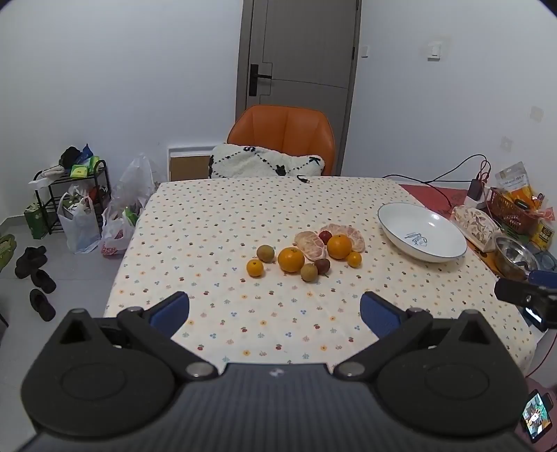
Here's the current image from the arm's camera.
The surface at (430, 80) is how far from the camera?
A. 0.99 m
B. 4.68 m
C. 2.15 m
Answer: A.
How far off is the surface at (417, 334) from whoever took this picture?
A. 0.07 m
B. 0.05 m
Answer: A.
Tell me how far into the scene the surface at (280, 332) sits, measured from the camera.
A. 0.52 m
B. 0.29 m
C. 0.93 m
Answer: B.
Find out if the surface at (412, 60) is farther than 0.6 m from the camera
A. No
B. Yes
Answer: B.
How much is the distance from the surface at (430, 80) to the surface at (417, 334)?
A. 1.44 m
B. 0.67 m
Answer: A.
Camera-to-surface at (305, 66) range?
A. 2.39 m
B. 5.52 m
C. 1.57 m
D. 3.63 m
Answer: C.
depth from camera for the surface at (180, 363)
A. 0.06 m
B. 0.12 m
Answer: A.
